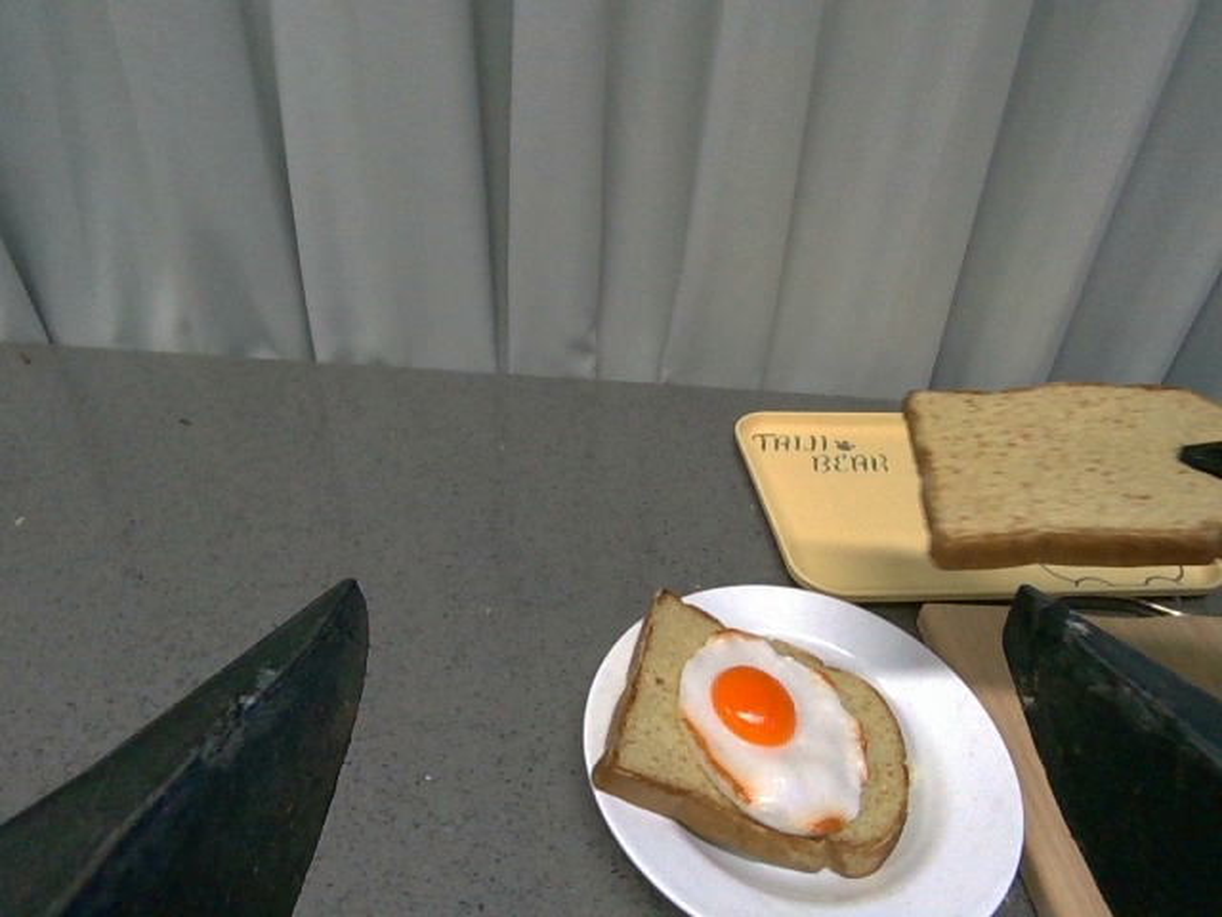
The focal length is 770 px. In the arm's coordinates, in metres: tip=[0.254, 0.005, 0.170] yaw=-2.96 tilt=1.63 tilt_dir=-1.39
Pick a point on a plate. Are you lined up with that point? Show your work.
Plate: at (955, 805)
Going straight down, the gripper lands: below the picture
Error right in the picture ≈ 0.157 m
Error up in the picture ≈ 0.159 m
Picture right, in the arm's axes = (cos(yaw), sin(yaw)) = (cos(-2.96), sin(-2.96)) = (-0.984, -0.181)
Picture up, in the arm's axes = (-sin(yaw), cos(yaw)) = (0.181, -0.984)
Move = error right · picture right + error up · picture up = 0.157 · (-0.984, -0.181) + 0.159 · (0.181, -0.984) = (-0.126, -0.185) m
Target = tip + move = (0.254, 0.005) + (-0.126, -0.185) = (0.128, -0.180) m
Length of the move = √((-0.126)² + (-0.185)²) = 0.224 m
Lined up (within 0.02 m)? 0.224 ≥ 0.02, so no
